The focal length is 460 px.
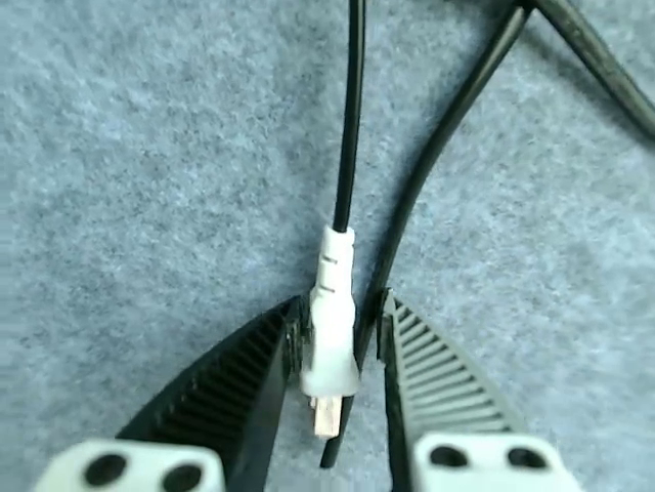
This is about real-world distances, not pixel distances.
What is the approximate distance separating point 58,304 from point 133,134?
0.052 meters

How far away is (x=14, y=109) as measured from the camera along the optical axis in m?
0.109

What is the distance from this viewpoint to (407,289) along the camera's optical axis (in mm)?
122

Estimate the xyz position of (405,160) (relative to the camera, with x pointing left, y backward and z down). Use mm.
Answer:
(-19, -110, -21)

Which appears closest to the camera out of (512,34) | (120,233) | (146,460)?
(146,460)

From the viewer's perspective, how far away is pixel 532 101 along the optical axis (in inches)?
4.14

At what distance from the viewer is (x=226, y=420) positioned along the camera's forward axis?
8.4cm

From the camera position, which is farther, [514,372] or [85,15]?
[514,372]

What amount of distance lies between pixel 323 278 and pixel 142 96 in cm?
6.0

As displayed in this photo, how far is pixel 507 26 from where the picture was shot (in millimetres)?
96

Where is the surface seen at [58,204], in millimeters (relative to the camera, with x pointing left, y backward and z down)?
(67, -116, -11)

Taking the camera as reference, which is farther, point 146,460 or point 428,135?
point 428,135

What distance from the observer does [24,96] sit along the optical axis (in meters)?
0.108

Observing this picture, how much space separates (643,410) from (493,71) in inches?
4.20

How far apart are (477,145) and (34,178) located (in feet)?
0.353

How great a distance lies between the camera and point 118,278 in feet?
0.403

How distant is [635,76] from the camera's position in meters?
0.103

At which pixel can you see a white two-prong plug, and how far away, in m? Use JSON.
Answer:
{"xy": [332, 328], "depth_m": 0.113}
